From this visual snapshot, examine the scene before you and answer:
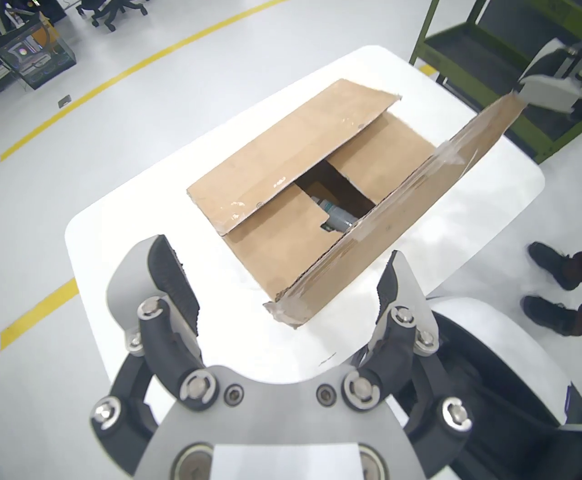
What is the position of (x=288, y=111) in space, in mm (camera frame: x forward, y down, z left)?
(534, -328, -13)

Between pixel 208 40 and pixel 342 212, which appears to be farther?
pixel 208 40

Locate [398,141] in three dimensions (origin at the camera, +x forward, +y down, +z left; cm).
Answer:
(30.2, -14.4, -16.4)

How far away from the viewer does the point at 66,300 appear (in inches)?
42.04

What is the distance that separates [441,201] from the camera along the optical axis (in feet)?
1.425

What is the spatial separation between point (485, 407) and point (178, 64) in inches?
99.36

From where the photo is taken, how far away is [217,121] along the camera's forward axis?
4.528ft

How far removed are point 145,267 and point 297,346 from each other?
1.137 ft

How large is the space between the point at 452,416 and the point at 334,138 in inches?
11.52

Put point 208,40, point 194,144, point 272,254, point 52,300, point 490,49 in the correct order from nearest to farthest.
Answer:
point 272,254
point 194,144
point 490,49
point 52,300
point 208,40

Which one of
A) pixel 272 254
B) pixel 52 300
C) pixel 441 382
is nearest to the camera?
pixel 441 382

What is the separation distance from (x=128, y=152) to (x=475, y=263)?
2062mm

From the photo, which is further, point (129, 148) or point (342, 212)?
point (129, 148)

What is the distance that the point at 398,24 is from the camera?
1.597 meters

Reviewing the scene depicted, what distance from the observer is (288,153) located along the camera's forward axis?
29.1 cm

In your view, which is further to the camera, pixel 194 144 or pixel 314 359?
pixel 194 144

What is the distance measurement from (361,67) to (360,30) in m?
1.612

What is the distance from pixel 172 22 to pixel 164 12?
0.870 feet

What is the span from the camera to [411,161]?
28.9cm

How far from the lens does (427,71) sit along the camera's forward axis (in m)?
1.397

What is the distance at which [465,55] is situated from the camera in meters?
0.819

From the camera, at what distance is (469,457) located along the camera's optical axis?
1.558 ft

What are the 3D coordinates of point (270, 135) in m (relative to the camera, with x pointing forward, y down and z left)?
(0.311, -0.155, 0.018)
